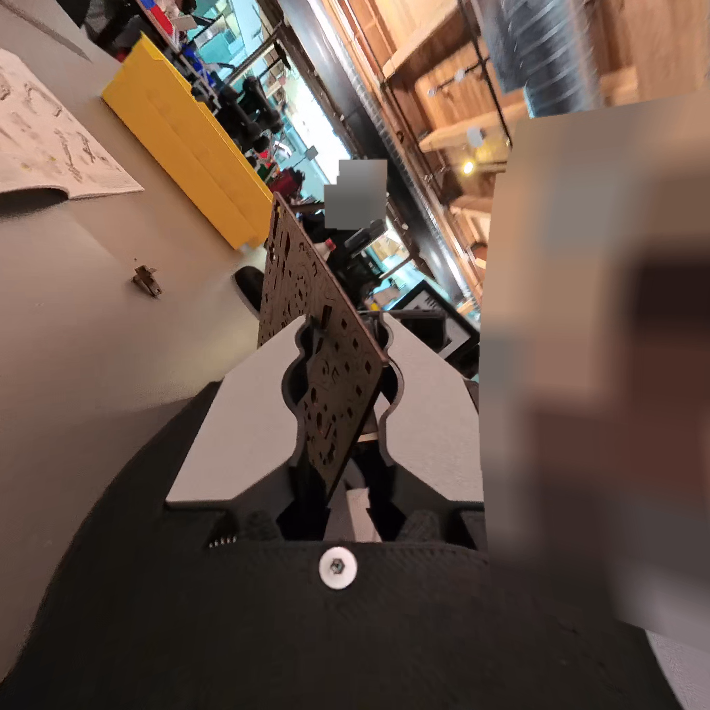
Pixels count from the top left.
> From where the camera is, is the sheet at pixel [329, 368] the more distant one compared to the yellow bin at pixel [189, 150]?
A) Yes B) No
B)
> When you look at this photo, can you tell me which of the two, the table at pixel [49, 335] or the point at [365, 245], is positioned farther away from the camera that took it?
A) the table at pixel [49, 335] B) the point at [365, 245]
B)
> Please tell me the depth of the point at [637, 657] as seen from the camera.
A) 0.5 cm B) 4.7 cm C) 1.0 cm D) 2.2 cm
B)
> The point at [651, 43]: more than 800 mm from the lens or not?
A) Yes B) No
A)
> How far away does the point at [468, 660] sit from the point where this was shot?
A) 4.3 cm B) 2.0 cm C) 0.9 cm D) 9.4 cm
A)
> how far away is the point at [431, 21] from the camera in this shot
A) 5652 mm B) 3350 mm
B)
